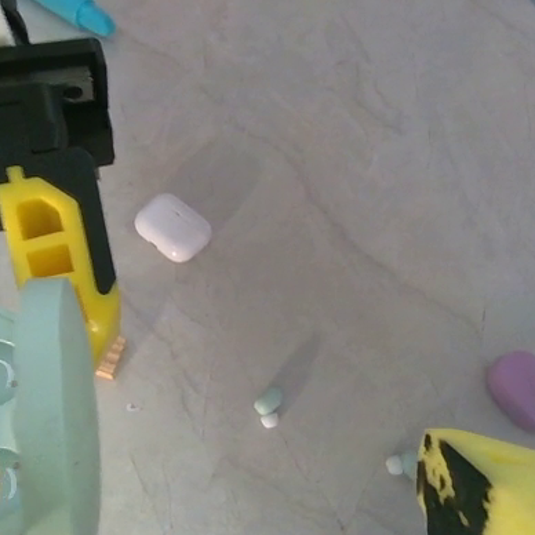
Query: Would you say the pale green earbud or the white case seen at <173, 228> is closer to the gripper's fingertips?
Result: the pale green earbud
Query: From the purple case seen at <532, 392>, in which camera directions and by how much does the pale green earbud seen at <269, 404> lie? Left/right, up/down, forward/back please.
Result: left by 18.3 centimeters / down by 0.9 centimeters / forward by 0.4 centimeters
